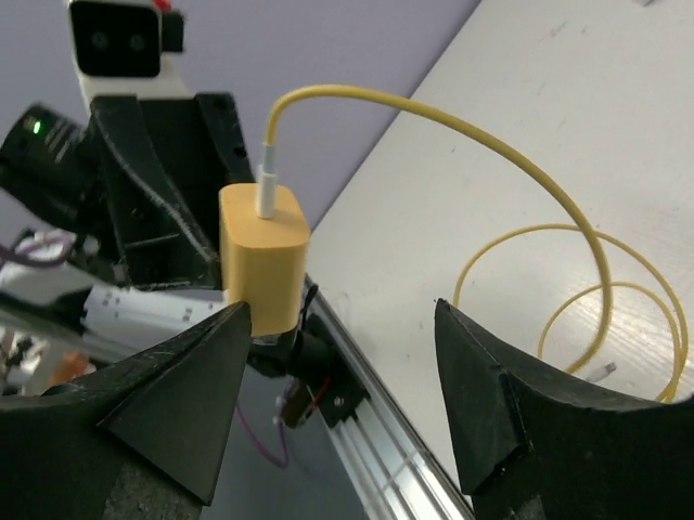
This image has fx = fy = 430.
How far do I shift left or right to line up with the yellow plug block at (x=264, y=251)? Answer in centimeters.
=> Best guess: 2.4 cm left.
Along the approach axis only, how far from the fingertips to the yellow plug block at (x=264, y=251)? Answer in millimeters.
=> Roughly 7 mm ahead of the tips.
